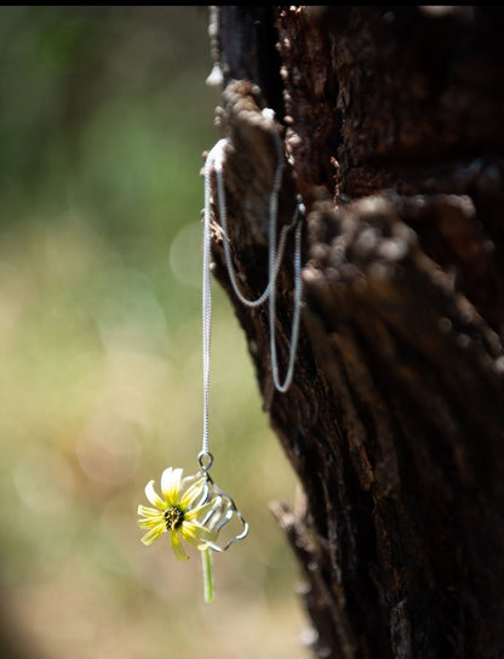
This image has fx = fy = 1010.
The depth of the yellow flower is 0.330 m.
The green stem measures 0.003 m across.
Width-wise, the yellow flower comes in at 0.029 m.
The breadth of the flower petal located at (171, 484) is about 0.006 m.
